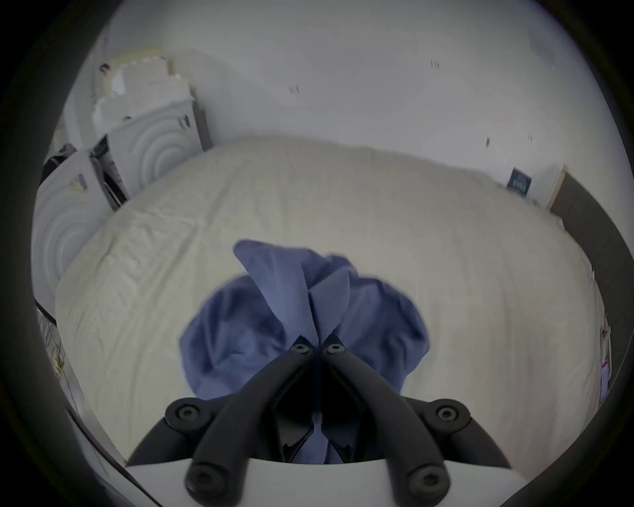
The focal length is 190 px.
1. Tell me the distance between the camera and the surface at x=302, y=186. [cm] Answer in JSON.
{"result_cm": 42.2}
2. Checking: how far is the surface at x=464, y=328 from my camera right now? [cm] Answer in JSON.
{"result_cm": 19.0}
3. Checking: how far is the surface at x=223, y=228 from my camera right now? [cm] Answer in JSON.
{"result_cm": 32.2}
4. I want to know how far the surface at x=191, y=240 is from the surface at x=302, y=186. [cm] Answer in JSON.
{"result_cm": 27.1}
